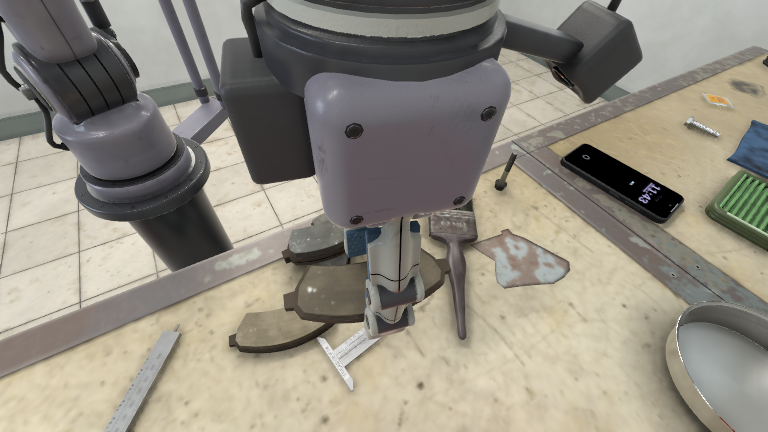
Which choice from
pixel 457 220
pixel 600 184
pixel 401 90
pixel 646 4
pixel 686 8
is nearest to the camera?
pixel 401 90

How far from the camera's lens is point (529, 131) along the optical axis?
2.175 metres

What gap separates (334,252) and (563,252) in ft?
0.956

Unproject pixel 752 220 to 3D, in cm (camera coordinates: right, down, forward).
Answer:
(51.9, 0.6, 45.4)

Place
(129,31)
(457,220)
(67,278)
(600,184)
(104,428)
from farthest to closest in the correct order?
(129,31), (67,278), (600,184), (457,220), (104,428)

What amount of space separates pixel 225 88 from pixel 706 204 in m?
0.667

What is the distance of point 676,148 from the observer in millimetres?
579

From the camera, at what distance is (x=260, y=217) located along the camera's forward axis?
1.569 meters

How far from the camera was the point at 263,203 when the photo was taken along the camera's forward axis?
1628 millimetres

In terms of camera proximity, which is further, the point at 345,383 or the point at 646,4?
the point at 646,4

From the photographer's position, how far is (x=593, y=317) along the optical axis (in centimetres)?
35.9

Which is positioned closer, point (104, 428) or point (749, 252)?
point (104, 428)

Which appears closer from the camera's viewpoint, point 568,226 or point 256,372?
point 256,372

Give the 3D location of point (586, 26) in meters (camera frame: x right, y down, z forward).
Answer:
(0.073, -0.068, 0.116)

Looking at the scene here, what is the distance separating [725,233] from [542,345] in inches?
13.88

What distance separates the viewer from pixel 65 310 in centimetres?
122.5

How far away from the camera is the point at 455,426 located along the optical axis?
11.20 inches

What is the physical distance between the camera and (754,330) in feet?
1.096

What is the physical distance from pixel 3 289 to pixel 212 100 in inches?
55.75

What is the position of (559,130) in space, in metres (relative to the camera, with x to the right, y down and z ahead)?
(0.324, -0.158, 0.595)

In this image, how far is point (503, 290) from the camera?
0.374 m

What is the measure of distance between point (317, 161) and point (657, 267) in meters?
0.492
